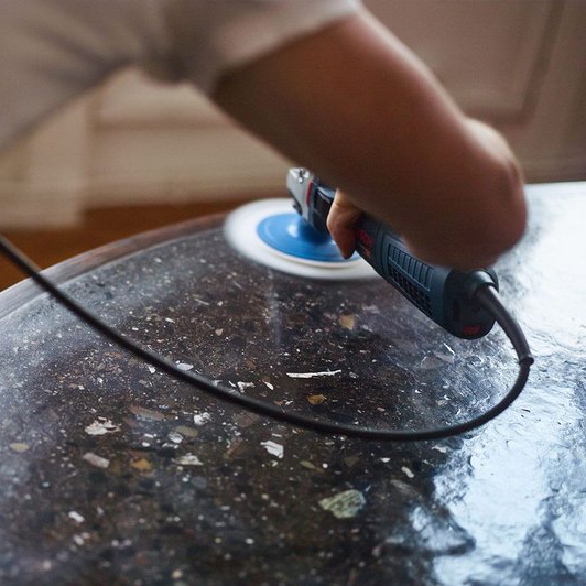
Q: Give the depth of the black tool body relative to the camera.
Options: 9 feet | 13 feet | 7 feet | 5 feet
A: 5 feet
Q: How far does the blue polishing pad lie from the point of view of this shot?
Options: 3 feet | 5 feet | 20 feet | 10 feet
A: 5 feet
